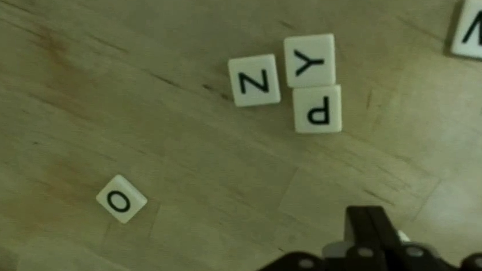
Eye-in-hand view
need width of the tile at (x=307, y=49)
I need it in metres. Roughly is fine. Digits only.

0.02

